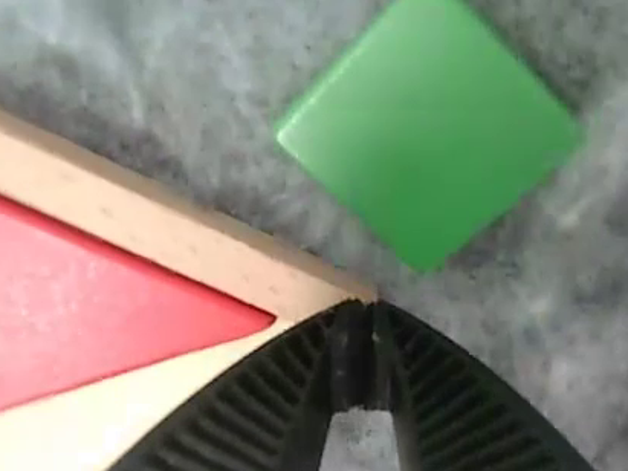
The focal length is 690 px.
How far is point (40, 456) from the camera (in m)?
0.134
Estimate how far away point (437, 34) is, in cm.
10.0
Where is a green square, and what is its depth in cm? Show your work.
Location: (431, 139)
Edge pixels: (349, 48), (510, 209)
Apparent span = √((510 − 349)² + (209 − 48)²) = 228 px
True span ≈ 3.5 cm
Depth = focal length × true span ÷ apparent span = 690 × 3.5 ÷ 228 = 10.6 cm
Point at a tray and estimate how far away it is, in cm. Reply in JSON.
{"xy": [104, 201], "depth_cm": 11.3}
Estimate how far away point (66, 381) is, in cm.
12.3
